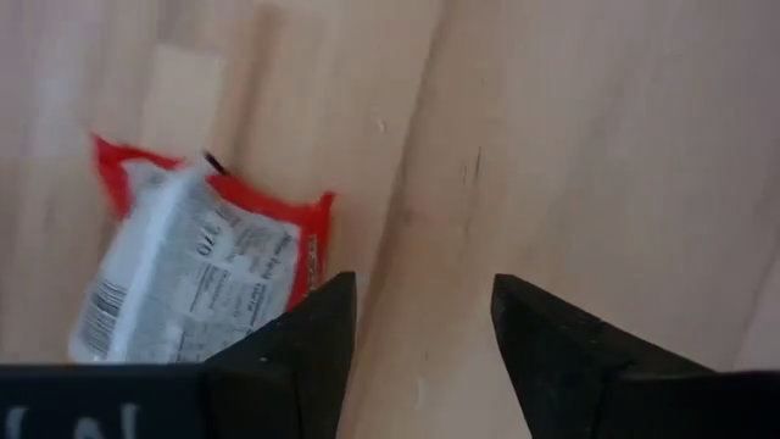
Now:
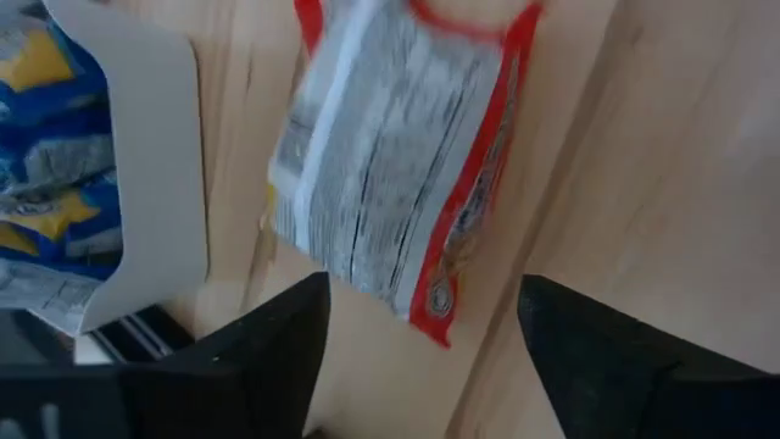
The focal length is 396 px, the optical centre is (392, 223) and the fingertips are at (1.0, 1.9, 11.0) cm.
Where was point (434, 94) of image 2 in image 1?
[238, 285]
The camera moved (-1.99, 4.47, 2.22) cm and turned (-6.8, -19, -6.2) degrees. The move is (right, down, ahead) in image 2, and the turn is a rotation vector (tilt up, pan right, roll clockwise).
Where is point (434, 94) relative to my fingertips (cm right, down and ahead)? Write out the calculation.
Same point in image 1: (238, 285)
Lens distortion: small
Corrected for the turn = (238, 285) rotated by (6.8, 19, 6.2) degrees = (374, 226)
Disparity in y = 226 - 94 = 132 px
Pixels from centre = 226 - 223 = 3 px
Depth = (focal length * move down - pixels from centre * move ahead) / disparity = (396 * 4.47 - 3 * 2.22) / 132 = (1770.12 - 6.66) / 132 = 1763.46 / 132 = 13.4 cm
Right of the camera = (x - centre x) * depth / focal length = (434 - 392) * 13.4 / 396 = 1.4 cm
Down from the camera = (y - centre y) * depth / focal length = (94 - 223) * 13.4 / 396 = -4.4 cm
From the fingertips = (right, down, depth) - fingertips = (1.4, -4.4, 13.4) - (1.0, 1.9, 11.0) = (0.4, -6.3, 2.4) cm
Would the fingertips close on that exact spot? no
